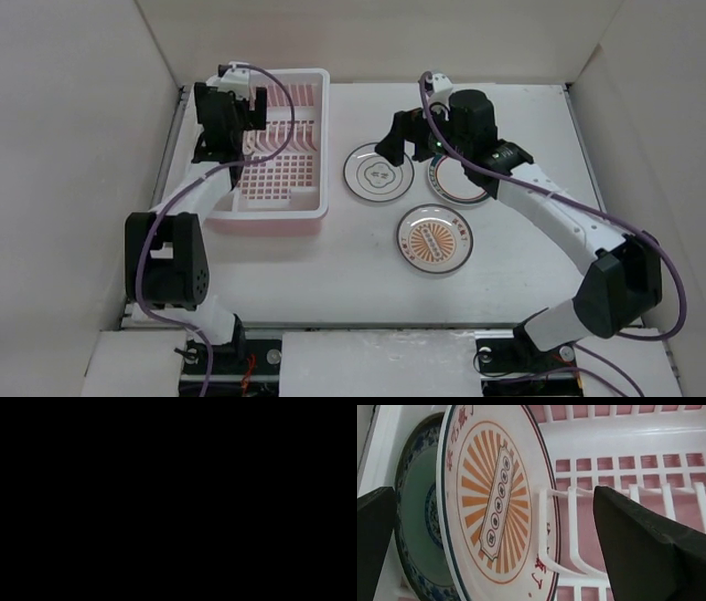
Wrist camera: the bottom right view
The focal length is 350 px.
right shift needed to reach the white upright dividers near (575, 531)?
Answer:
Yes.
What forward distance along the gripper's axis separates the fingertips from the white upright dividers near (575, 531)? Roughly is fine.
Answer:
0.04 meters.
